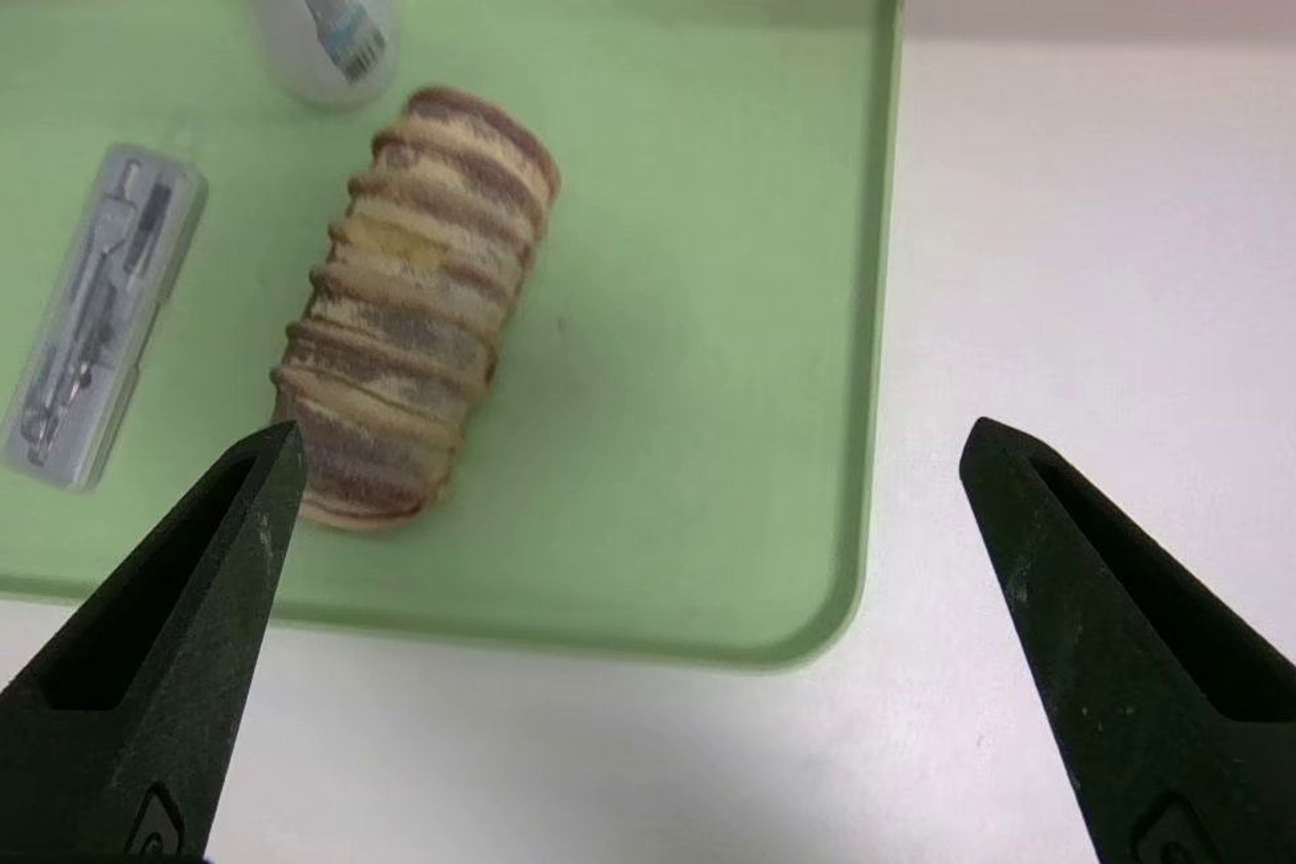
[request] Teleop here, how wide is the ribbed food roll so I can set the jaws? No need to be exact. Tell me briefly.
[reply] Probably around 65 millimetres.
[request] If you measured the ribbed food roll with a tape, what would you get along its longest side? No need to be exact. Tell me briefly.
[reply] 144 millimetres.
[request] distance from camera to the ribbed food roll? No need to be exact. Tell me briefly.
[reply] I'd estimate 269 millimetres.
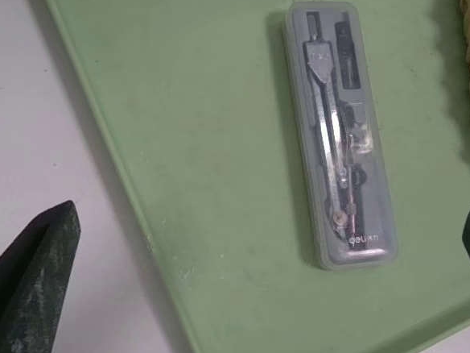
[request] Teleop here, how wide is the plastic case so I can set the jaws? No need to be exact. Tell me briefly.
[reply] Probably around 36 millimetres.
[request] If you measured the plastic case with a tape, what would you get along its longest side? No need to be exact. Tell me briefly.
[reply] 124 millimetres.
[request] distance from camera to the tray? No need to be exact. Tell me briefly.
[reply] I'd estimate 240 millimetres.
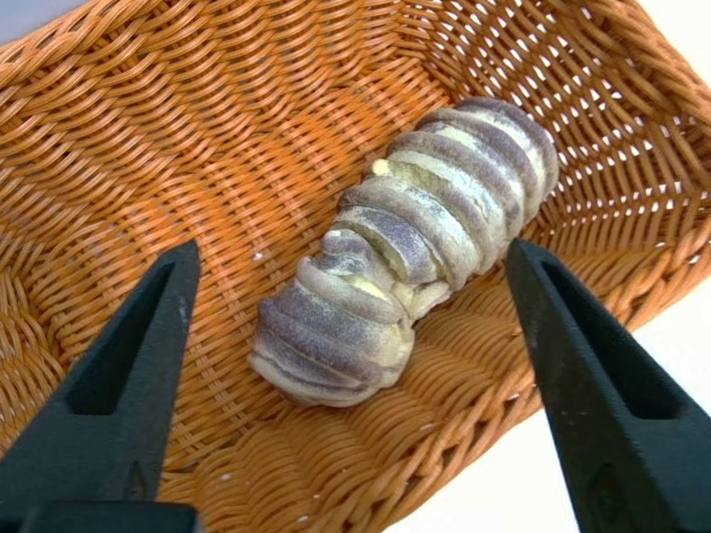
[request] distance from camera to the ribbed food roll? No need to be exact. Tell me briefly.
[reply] I'd estimate 202 millimetres.
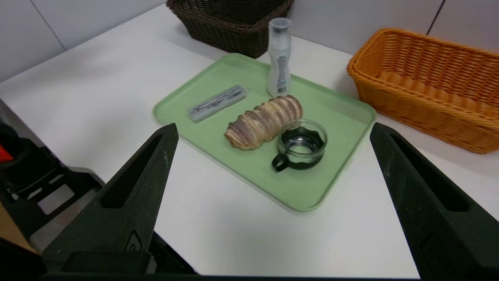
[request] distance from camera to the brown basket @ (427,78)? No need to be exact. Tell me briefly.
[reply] I'd estimate 512 millimetres.
